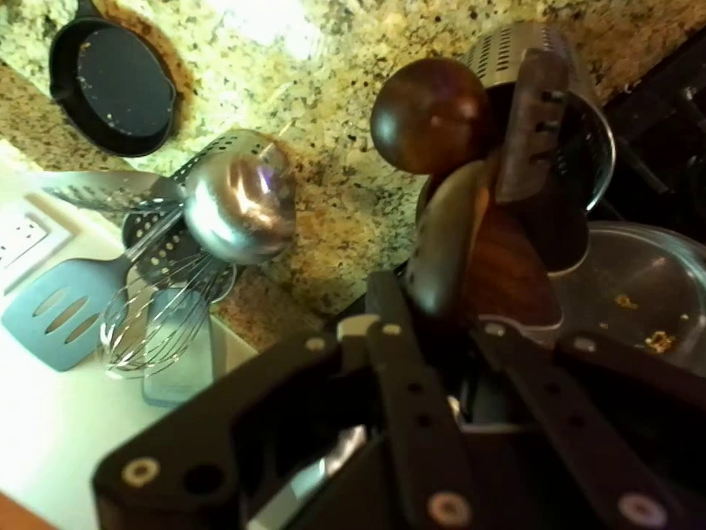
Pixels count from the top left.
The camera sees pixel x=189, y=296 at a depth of 0.529 m.
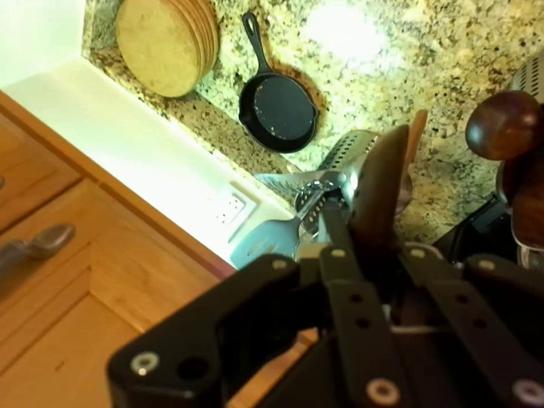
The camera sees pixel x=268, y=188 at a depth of 0.780 m.
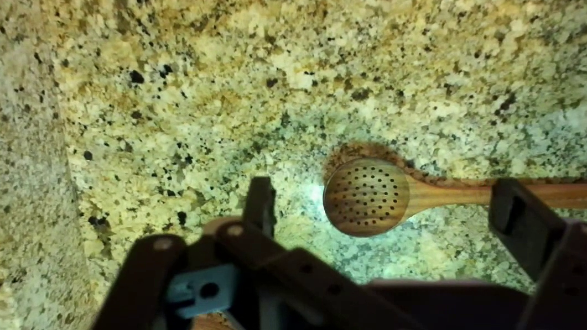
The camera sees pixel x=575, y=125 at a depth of 0.346 m.
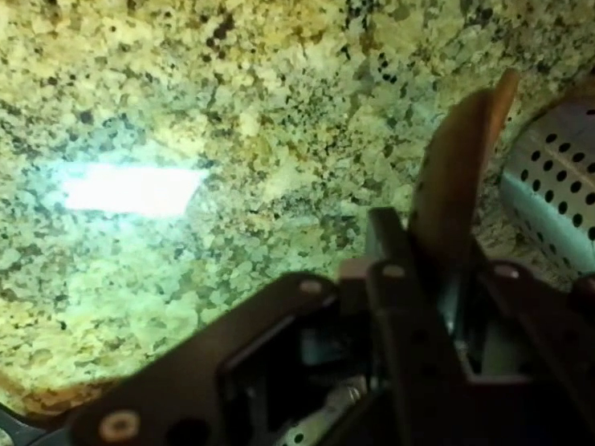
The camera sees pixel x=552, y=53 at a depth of 0.391 m.
